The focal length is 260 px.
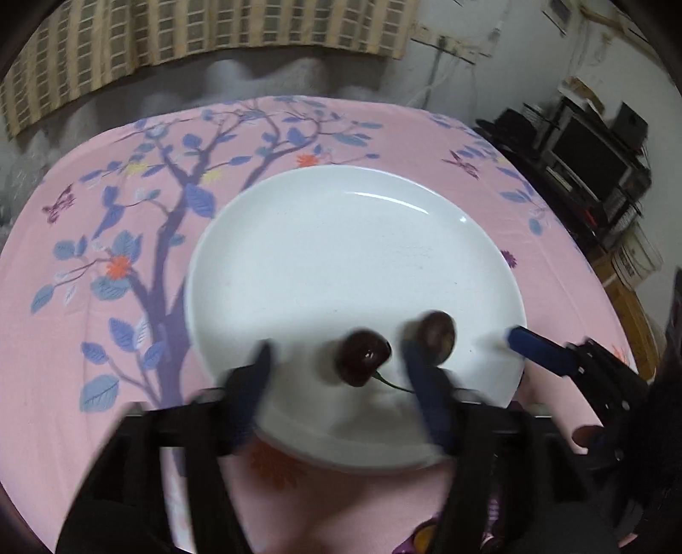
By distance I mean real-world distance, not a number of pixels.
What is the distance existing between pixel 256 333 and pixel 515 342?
0.572 ft

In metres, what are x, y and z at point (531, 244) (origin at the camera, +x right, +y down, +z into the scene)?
(0.256, -0.047, 0.276)

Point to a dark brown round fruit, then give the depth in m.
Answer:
(436, 337), 0.152 m

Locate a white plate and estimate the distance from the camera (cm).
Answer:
[353,239], 22.3 cm

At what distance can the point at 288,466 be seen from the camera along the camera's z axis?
0.122 metres

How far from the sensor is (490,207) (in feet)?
1.006

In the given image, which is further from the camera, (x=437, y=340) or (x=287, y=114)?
(x=287, y=114)

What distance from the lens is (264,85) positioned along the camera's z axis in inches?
25.54

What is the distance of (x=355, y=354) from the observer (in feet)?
0.438

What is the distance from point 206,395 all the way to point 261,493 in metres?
0.088

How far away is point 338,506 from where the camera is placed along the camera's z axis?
112mm

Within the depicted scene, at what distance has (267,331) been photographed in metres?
0.166

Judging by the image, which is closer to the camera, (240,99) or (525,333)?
(525,333)

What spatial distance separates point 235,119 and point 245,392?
0.379 m

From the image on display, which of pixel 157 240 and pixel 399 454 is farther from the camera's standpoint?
pixel 157 240

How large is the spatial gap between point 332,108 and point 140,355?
1.475 ft

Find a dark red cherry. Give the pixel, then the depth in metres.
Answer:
(362,356), 0.133 metres

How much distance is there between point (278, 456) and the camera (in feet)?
0.409

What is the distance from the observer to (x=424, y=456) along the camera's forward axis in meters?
0.111

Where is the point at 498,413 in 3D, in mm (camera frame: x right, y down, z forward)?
(53, 44, 66)
